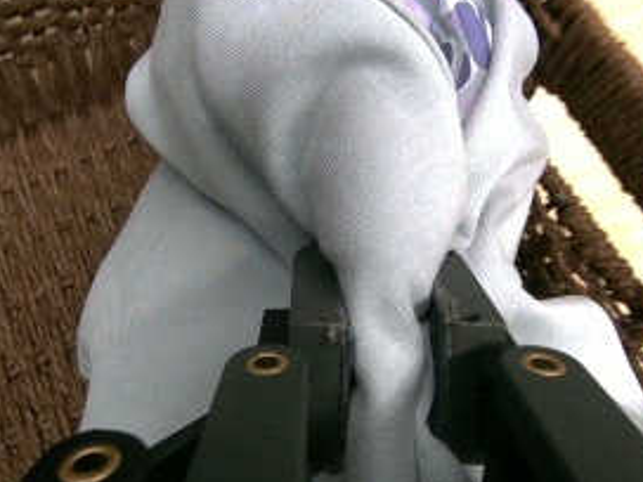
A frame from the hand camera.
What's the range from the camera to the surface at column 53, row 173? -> 23.4 cm
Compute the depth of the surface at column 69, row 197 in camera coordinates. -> 23.2 cm
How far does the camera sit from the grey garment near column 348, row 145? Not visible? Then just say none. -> 8.9 cm
